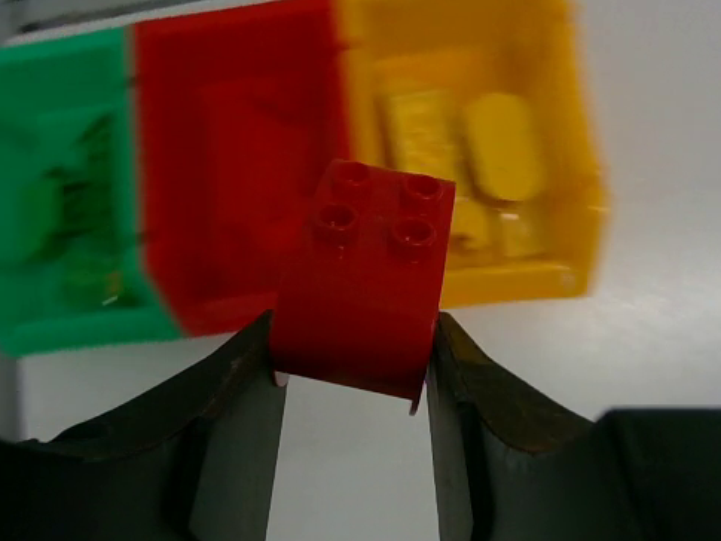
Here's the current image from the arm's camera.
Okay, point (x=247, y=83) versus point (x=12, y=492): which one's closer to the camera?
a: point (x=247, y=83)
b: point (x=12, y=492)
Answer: b
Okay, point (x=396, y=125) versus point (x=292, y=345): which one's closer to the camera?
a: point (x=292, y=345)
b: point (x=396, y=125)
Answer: a
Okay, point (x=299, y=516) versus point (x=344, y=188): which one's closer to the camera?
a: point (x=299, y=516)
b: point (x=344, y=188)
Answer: b
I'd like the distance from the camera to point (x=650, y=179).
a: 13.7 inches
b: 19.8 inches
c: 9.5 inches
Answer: a
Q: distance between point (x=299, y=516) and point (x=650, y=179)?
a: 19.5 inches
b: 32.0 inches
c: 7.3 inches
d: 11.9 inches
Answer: d
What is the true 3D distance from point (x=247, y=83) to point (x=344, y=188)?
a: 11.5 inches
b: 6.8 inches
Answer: a
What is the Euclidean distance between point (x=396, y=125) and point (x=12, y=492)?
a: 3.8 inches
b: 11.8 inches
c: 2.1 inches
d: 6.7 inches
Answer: b
